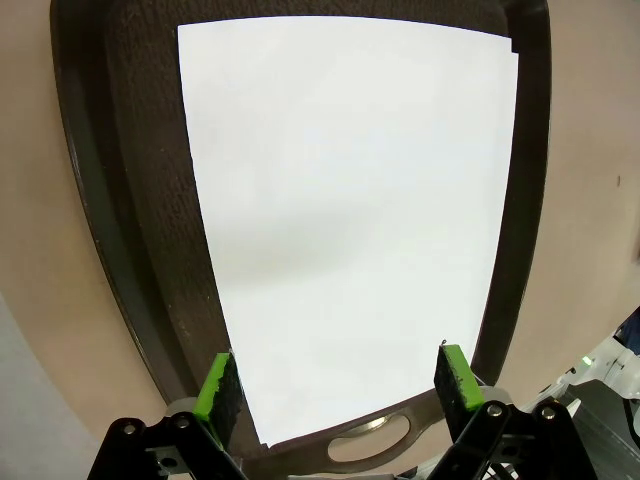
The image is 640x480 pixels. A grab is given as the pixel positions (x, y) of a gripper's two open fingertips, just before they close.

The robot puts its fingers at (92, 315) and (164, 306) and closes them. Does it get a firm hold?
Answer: Yes

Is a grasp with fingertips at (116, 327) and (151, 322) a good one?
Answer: Yes

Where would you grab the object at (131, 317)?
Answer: [[117, 337], [158, 326]]

